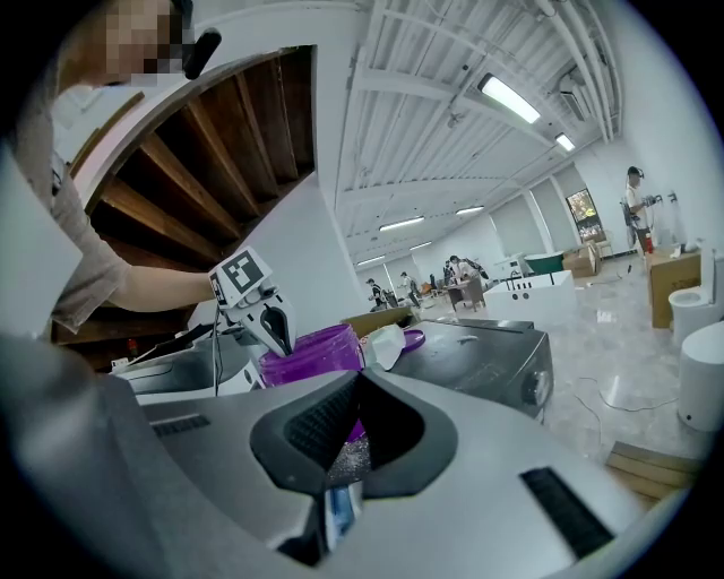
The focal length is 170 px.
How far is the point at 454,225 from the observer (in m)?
4.180

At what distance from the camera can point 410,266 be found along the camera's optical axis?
14.837ft

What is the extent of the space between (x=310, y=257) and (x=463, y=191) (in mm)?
3759

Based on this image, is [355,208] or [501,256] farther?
[501,256]

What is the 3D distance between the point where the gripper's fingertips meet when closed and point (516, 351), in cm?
34.1

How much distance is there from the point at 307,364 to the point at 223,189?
1.444 m

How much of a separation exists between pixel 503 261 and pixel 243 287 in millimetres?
5468

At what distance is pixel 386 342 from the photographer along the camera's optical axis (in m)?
0.455

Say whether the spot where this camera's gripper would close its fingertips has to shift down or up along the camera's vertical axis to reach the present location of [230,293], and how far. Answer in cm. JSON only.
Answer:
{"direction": "up", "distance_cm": 4.4}

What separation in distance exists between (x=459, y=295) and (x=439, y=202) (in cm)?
232.2

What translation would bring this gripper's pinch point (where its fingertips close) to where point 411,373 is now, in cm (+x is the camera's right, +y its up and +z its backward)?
(11.8, -14.5, -25.2)

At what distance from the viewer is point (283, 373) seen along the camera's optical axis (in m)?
0.198

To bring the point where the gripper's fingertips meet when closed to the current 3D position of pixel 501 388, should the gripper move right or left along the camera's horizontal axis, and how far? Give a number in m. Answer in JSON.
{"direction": "right", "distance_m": 0.215}

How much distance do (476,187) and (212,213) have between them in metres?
4.525

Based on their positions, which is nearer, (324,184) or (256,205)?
(256,205)

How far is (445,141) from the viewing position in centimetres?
176.4

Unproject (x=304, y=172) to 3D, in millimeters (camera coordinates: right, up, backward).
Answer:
(-622, 1236, -1585)

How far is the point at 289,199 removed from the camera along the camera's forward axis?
61.69 inches

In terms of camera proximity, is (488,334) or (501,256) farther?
(501,256)

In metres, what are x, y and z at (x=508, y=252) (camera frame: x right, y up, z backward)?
(3.961, 0.937, -3.769)

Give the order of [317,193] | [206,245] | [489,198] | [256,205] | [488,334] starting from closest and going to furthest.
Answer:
[488,334]
[206,245]
[256,205]
[317,193]
[489,198]

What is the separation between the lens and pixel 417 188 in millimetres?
2707

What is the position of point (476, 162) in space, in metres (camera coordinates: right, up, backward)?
(2.059, 2.258, -2.331)

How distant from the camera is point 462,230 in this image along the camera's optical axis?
14.111 feet

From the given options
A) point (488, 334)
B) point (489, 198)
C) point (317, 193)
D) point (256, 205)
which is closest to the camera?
point (488, 334)

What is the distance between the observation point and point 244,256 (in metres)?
0.232

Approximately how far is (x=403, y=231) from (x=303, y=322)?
3427 mm
